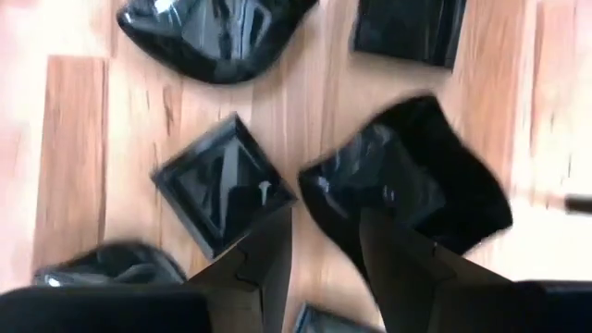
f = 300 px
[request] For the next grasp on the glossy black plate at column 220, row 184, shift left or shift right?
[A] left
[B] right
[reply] [A] left
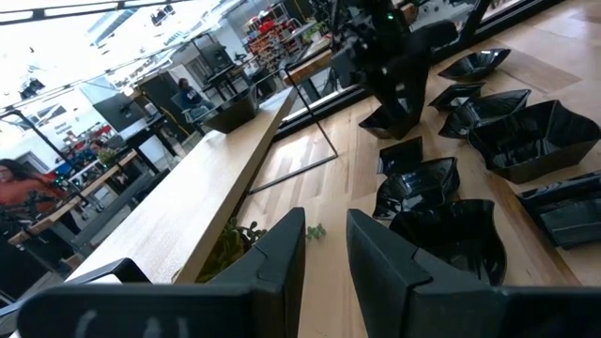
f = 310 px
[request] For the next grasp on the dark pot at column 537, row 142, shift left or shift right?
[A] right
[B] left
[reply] [A] right
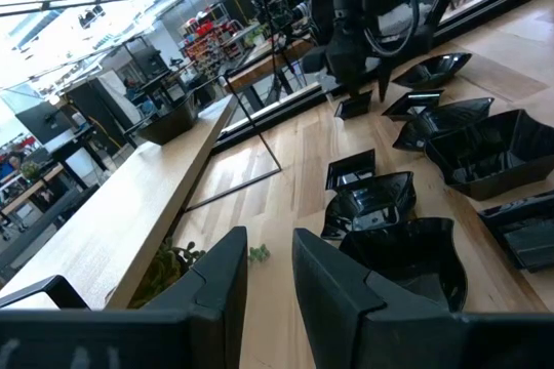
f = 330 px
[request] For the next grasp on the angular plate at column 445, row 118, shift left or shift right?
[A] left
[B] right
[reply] [B] right
